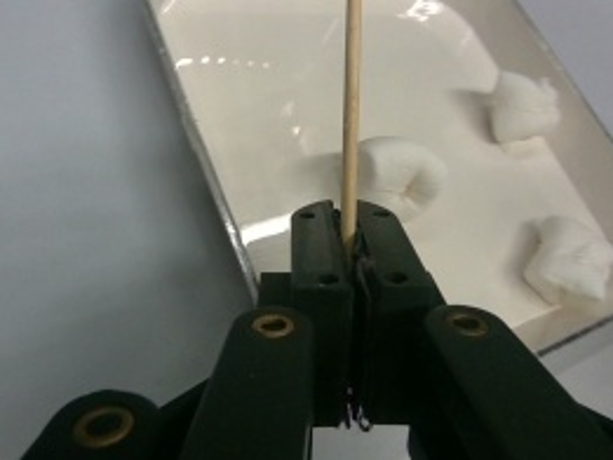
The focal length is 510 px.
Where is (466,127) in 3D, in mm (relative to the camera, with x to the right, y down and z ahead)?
(57, -37, 184)

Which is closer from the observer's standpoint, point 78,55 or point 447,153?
point 78,55

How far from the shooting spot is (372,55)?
183 millimetres

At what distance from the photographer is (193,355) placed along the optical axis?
113 millimetres

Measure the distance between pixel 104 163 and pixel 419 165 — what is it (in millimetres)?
80

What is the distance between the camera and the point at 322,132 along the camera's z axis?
157 millimetres

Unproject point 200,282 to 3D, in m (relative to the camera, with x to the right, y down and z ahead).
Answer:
(-0.025, 0.013, 0.121)

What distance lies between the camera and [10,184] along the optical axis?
114 mm

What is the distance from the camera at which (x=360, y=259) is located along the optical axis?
0.087 m

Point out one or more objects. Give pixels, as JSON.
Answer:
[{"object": "thin wooden skewer", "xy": [353, 62]}]

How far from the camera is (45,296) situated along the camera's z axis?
0.349 feet

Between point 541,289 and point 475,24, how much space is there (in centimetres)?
11.9

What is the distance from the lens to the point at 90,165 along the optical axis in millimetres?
124

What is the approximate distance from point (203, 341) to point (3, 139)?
6.7cm

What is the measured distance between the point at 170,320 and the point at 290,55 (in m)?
0.097

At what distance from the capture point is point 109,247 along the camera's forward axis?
0.116m

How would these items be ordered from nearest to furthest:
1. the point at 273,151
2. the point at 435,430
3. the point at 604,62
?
the point at 435,430
the point at 273,151
the point at 604,62

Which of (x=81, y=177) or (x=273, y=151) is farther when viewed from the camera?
(x=273, y=151)
